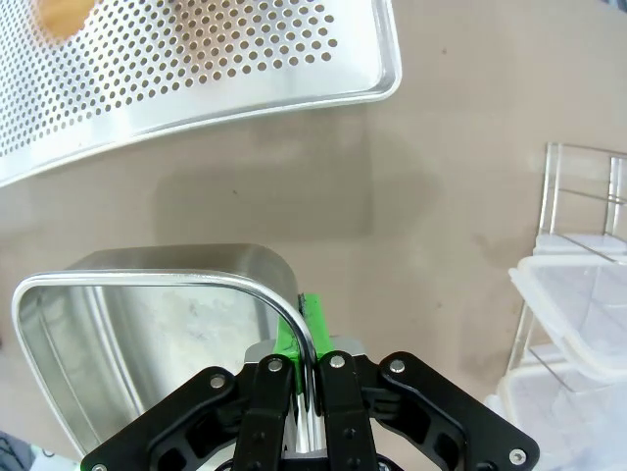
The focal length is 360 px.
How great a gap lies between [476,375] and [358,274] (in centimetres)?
15.7

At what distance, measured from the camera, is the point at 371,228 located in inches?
10.73

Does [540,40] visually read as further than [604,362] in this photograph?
Yes

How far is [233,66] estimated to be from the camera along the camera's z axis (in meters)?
0.212

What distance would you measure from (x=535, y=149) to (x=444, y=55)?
0.109 meters

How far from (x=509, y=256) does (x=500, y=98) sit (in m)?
0.133

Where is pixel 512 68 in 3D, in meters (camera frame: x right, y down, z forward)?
(0.163, -0.144, 0.241)

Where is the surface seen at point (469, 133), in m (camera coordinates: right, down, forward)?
(0.120, -0.084, 0.255)

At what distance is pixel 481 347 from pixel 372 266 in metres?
0.133

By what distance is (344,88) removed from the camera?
216mm

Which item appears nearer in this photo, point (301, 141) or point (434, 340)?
point (301, 141)

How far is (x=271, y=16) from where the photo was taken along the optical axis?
0.661 ft

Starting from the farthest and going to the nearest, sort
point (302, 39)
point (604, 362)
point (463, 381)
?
point (463, 381)
point (302, 39)
point (604, 362)

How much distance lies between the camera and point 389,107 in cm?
25.2

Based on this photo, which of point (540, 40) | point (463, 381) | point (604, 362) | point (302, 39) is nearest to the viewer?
point (604, 362)

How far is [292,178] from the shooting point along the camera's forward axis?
0.873ft

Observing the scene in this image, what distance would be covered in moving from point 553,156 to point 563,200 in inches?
1.61

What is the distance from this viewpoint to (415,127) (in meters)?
0.255

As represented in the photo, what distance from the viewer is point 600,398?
312 mm

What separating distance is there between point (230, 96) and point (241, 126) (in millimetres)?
40

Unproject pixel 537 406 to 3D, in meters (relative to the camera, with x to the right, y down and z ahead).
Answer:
(0.241, 0.181, 0.309)

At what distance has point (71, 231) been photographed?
0.285 meters

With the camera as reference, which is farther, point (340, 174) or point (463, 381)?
point (463, 381)
